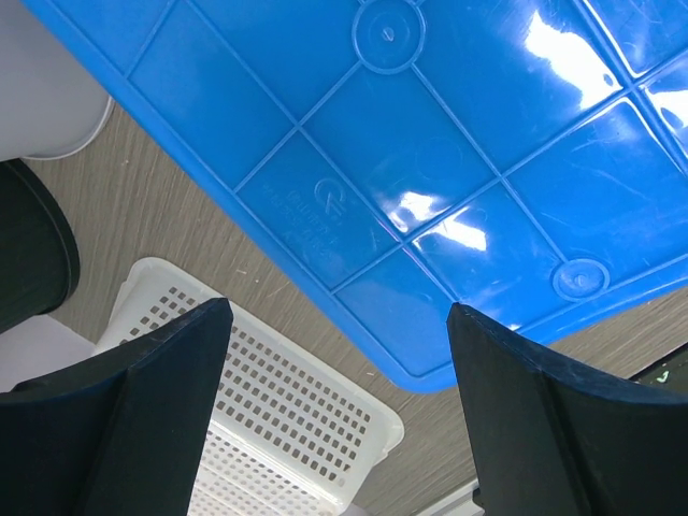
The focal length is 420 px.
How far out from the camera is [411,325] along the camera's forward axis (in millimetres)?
230

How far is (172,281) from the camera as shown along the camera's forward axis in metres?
0.429

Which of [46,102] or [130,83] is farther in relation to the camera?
[46,102]

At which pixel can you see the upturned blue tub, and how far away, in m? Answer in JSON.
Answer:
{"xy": [431, 161], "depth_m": 0.183}

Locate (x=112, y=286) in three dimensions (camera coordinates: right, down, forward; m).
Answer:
(-0.262, 0.030, 0.472)

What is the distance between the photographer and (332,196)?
20.4 cm

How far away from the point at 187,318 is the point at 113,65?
150mm

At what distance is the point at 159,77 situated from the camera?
7.78 inches

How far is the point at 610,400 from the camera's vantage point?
0.205 feet

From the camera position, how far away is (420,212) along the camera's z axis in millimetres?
196

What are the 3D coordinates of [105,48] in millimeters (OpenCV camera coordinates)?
(-113, -99, 197)

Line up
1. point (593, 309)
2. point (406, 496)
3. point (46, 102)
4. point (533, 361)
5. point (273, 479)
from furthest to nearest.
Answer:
point (406, 496) > point (273, 479) > point (46, 102) > point (593, 309) > point (533, 361)

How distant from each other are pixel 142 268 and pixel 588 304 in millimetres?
407

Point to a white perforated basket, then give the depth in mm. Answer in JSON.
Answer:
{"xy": [269, 430], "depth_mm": 391}

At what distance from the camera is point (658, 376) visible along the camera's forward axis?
0.346m

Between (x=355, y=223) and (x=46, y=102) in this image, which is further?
(x=46, y=102)

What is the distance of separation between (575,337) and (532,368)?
307mm

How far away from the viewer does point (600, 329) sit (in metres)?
0.339

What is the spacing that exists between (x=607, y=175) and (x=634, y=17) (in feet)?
0.182
